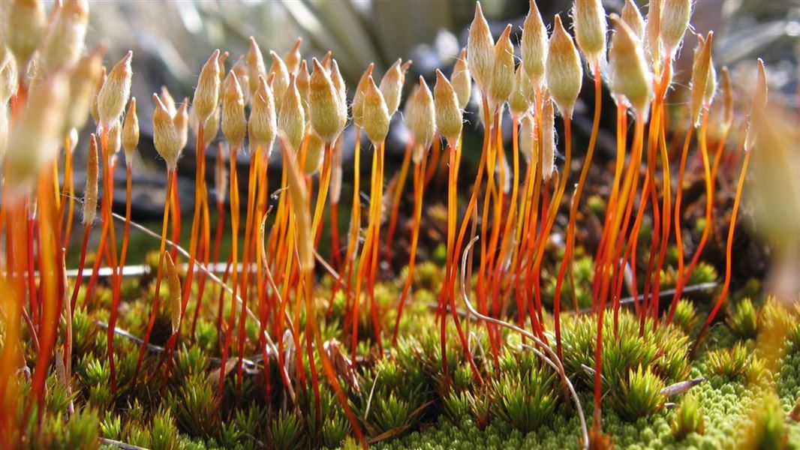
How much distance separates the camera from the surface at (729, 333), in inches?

Close to 4.0 in.

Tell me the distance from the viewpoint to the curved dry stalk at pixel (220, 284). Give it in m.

That's 0.095 m.

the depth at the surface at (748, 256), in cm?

Its depth is about 12.2 cm.

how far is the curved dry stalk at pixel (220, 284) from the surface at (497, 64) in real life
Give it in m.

Around 0.036 m, point to point.

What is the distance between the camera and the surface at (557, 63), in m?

It's about 0.079 m away.

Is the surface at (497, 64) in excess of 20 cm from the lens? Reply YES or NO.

NO

